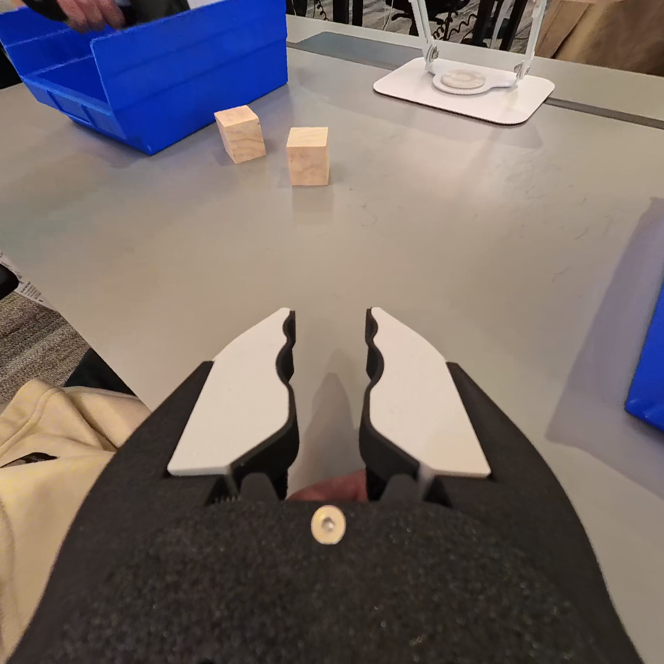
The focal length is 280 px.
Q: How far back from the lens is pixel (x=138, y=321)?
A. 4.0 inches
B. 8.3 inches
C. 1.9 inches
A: B
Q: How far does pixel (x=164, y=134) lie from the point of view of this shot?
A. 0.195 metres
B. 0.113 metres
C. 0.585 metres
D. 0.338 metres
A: D
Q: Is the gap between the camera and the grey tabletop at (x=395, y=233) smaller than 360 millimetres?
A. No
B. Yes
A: B
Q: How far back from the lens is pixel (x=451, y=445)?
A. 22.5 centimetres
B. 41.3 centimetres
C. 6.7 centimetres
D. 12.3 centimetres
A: C
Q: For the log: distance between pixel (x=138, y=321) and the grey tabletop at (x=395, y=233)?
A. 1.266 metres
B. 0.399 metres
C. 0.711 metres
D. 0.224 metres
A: D
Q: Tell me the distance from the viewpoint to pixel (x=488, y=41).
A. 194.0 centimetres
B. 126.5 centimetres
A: A
